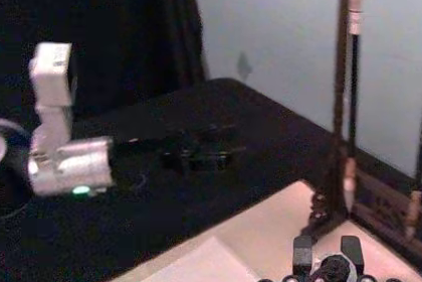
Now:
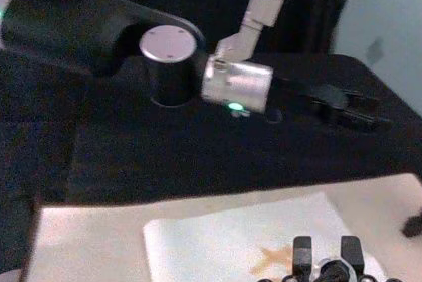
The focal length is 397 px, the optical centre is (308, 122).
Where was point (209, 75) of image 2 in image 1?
[34, 170]
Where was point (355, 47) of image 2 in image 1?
[226, 67]
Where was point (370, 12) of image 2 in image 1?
[226, 30]
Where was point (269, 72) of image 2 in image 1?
[105, 142]
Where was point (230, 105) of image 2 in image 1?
[75, 190]
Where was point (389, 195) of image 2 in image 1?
[282, 212]
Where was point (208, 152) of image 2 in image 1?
[82, 239]
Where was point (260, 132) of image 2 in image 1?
[139, 194]
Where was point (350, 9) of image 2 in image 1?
[208, 32]
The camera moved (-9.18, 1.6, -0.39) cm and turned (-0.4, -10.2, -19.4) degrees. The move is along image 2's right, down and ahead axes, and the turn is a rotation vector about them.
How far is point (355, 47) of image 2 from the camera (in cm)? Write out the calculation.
Same point in image 1: (226, 67)
Lens distortion: small
Corrected for the turn = (226, 67) rotated by (0.4, 10.2, 19.4) degrees = (319, 53)
Disparity in x = 319 − 355 = -36 px
Pixels from centre = 319 − 308 = 11 px
Depth = (focal length × move right − pixels from centre × move ahead) ÷ disparity = (397 × (-9.18) − 11 × (-0.39)) ÷ (-36) = (-3644.46 − (-4.29)) ÷ (-36) = -3640.17 ÷ (-36) = 101.1 cm
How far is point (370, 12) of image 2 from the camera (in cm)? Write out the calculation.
Same point in image 1: (226, 30)
Lens distortion: small
Corrected for the turn = (226, 30) rotated by (0.4, 10.2, 19.4) degrees = (331, 18)
Disparity in x = 331 − 370 = -39 px
Pixels from centre = 331 − 308 = 23 px
Depth = (focal length × move right − pixels from centre × move ahead) ÷ disparity = (397 × (-9.18) − 23 × (-0.39)) ÷ (-39) = (-3644.46 − (-8.97)) ÷ (-39) = -3635.49 ÷ (-39) = 93.2 cm
